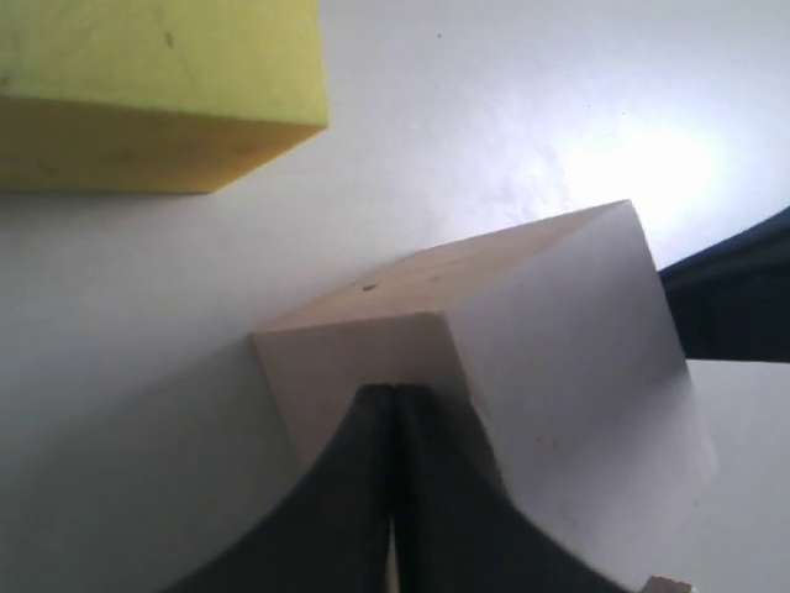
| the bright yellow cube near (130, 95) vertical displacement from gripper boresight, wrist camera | Up by 6.3 centimetres |
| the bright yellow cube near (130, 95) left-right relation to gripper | Left |
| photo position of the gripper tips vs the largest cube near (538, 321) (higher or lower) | Lower |
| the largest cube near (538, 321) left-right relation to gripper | Right |
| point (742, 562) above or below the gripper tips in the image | Below |
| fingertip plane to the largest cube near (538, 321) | 1.2 centimetres |
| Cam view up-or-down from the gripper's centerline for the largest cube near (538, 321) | Up |
